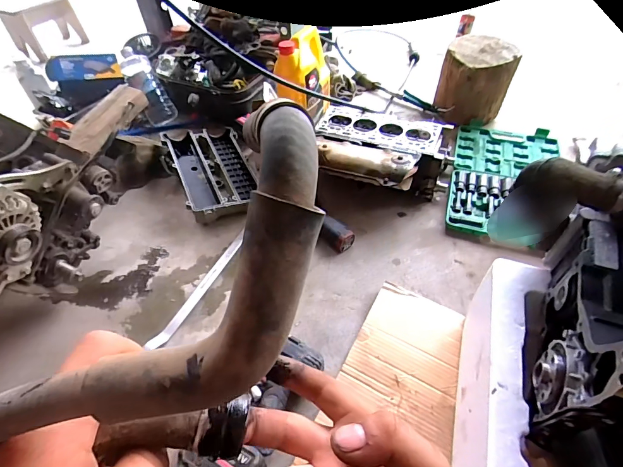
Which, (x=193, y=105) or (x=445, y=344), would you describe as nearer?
(x=445, y=344)

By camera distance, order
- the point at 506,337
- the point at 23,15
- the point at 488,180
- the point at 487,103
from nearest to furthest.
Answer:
1. the point at 506,337
2. the point at 488,180
3. the point at 487,103
4. the point at 23,15

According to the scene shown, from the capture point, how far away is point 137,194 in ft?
3.462

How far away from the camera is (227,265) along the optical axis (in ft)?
2.854

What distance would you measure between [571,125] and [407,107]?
542mm

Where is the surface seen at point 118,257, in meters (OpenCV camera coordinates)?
(-0.478, 0.060, 0.889)

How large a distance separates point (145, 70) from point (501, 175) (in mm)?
1165

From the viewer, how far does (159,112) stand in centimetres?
123.7

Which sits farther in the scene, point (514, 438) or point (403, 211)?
point (403, 211)

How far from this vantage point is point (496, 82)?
1.112m

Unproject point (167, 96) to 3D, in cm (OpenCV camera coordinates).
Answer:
(-49.5, -47.3, 123.6)

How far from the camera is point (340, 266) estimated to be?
846 mm

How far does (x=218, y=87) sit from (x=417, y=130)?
26.04 inches

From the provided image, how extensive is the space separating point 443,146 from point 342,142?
11.67 inches

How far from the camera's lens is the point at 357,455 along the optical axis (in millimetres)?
179

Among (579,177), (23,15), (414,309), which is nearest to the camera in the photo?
(579,177)

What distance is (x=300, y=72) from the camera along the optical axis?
1.040 m

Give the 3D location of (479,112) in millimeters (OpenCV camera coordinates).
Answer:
(549, -397, 1171)

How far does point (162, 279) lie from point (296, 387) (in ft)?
2.288

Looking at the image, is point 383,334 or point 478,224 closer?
point 383,334

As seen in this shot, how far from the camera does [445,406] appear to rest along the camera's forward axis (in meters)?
0.647

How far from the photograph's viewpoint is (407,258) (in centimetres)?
87.5

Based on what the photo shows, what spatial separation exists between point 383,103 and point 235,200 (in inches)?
28.38
